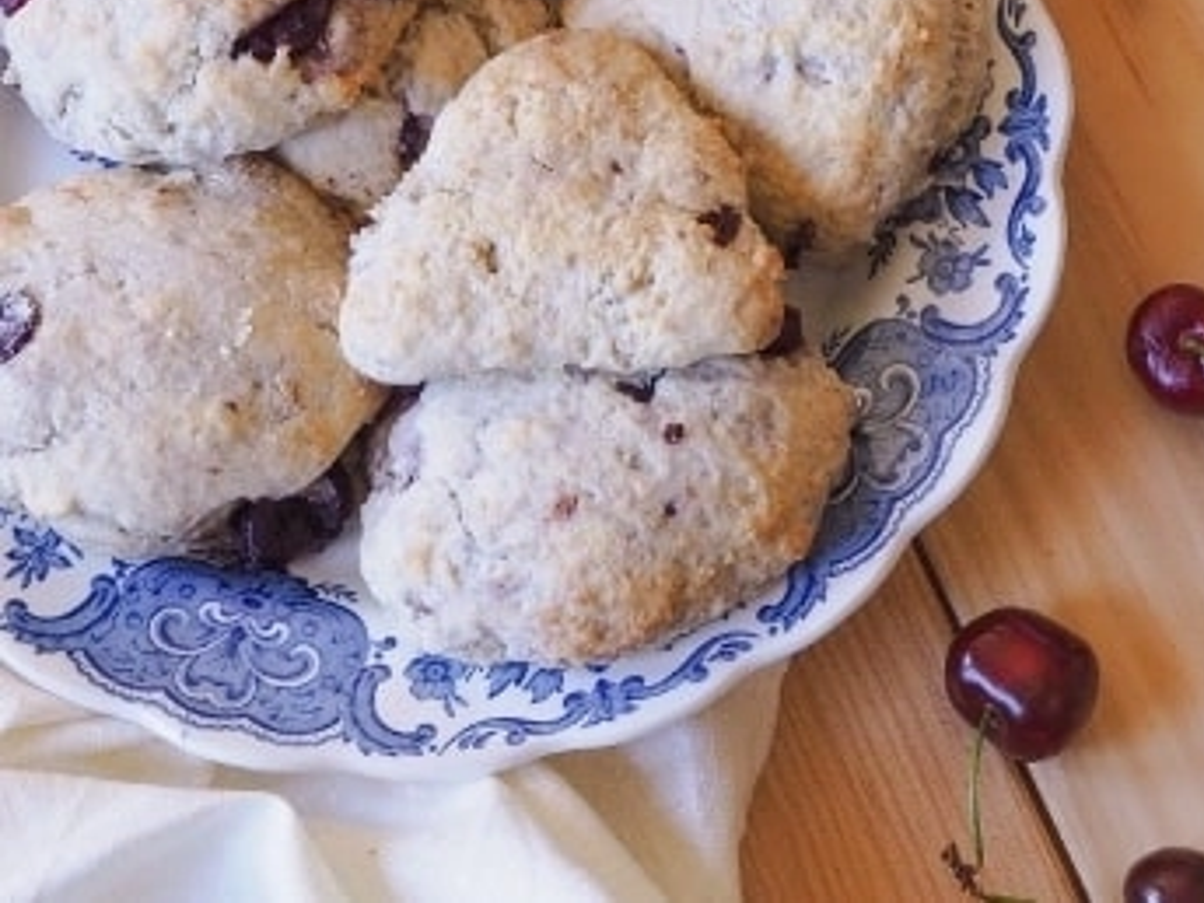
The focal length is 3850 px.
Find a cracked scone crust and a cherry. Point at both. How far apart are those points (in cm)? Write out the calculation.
Cracked scone crust: pixel (600, 502), depth ≈ 59.9 cm
Cherry: pixel (1023, 680), depth ≈ 63.0 cm
Difference across the image ≈ 7.5 cm
Depth difference = 63.0 - 59.9 = 3.1 cm
Straight-line distance = sqrt(difference across the image^2 + depth difference^2) = sqrt(7.5^2 + 3.1^2) = 8.1 cm
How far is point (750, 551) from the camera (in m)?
0.604
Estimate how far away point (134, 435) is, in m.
0.607
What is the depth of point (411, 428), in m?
0.614
